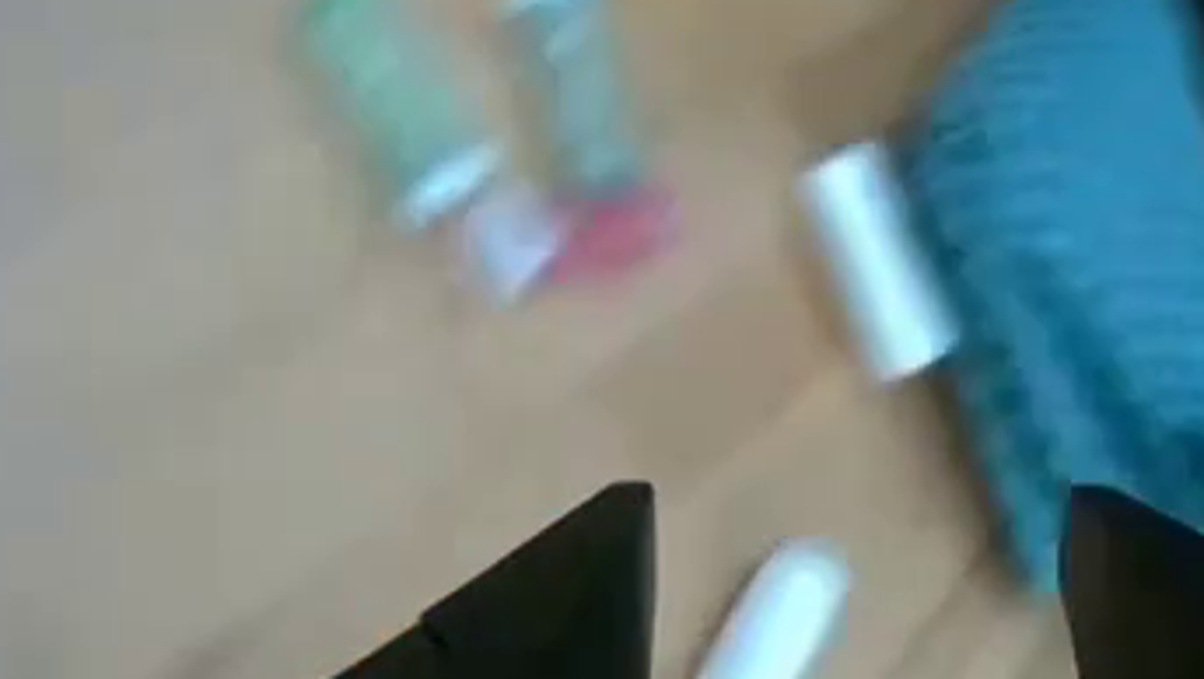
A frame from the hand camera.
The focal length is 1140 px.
Measured end to end, the white roll at pixel [880, 260] is approximately 8.3 cm.
The white roll at pixel [880, 260] is approximately 3.3 cm in width.
The camera is separated from the white roll at pixel [880, 260] by 40.3 cm.
